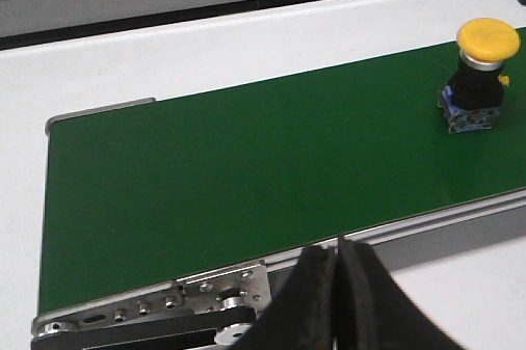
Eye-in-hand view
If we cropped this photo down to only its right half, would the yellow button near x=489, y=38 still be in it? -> yes
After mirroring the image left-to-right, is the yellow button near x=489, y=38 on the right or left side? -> left
